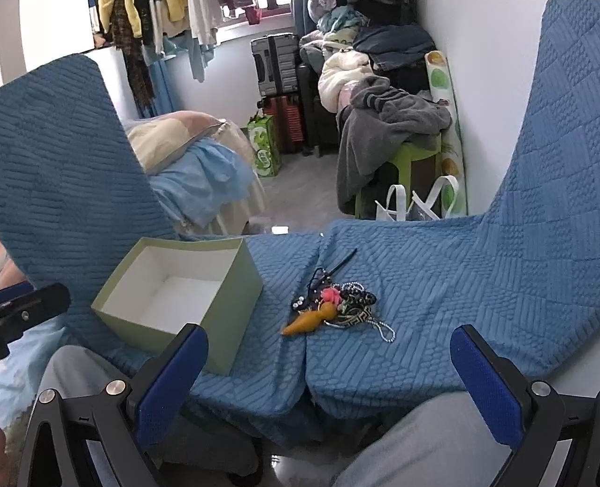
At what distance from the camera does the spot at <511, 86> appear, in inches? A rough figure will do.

Its depth is about 19 inches.

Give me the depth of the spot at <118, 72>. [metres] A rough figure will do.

The spot at <118, 72> sits about 1.85 metres away.

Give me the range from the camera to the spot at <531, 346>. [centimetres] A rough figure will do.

Estimated at 31 centimetres.

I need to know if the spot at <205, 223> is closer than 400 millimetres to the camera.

No

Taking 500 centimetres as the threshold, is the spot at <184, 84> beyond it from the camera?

No

